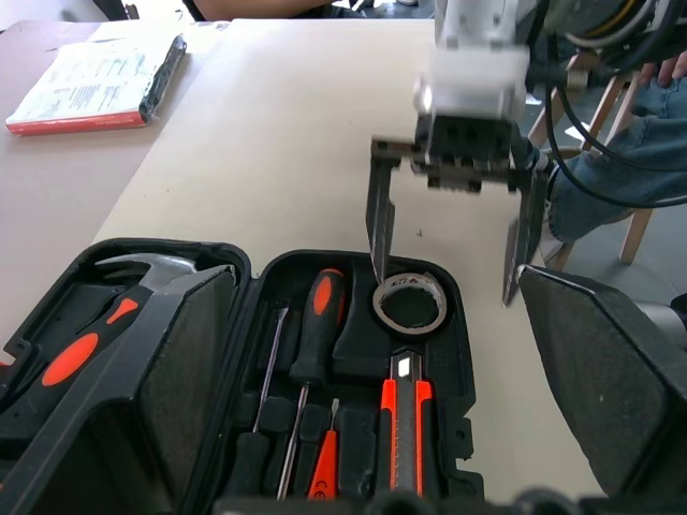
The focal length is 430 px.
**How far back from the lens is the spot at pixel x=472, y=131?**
The spot at pixel x=472, y=131 sits about 20.6 cm away.

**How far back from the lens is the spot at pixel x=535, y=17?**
The spot at pixel x=535, y=17 sits about 20.9 cm away.

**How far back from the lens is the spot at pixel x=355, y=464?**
The spot at pixel x=355, y=464 sits about 21.7 cm away.

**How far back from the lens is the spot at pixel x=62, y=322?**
The spot at pixel x=62, y=322 sits about 27.0 cm away.

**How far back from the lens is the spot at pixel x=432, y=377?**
The spot at pixel x=432, y=377 sits about 24.6 cm away.

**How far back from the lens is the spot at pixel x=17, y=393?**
The spot at pixel x=17, y=393 sits about 24.1 cm away.

